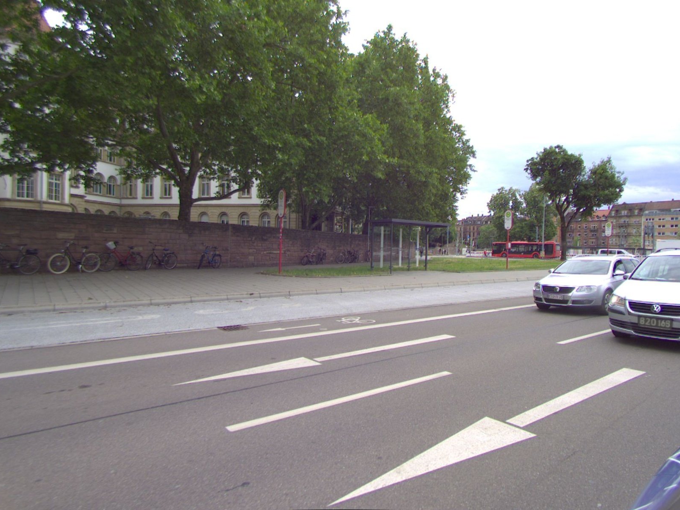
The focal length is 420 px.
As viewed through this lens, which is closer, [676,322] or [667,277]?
[676,322]

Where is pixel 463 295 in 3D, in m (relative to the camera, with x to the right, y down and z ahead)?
(4.29, 1.35, 14.63)

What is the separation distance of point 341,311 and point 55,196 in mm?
41734

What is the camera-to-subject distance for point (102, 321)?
341 inches

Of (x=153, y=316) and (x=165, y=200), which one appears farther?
(x=165, y=200)

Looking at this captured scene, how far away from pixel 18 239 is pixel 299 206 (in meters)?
23.7

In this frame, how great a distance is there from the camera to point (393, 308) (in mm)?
11447

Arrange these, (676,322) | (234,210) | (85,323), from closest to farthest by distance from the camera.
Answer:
1. (676,322)
2. (85,323)
3. (234,210)

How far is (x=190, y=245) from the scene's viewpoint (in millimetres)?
20201

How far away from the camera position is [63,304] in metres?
9.51

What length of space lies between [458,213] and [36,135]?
41819mm

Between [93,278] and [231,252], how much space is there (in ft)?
28.0

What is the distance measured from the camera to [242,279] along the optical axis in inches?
619

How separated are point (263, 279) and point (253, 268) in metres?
6.22

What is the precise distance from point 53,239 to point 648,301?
58.4 feet

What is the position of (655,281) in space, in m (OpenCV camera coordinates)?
(5.36, 0.44, 7.15)

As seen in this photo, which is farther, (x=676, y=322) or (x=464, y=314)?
(x=464, y=314)

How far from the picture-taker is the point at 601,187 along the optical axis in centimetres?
3867

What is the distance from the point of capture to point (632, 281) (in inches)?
302

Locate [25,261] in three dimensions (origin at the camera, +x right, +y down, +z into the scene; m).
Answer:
(-10.98, 0.21, 14.82)

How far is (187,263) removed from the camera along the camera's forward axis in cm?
2010

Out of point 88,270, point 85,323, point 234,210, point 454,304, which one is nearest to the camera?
point 85,323

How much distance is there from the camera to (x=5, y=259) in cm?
1429
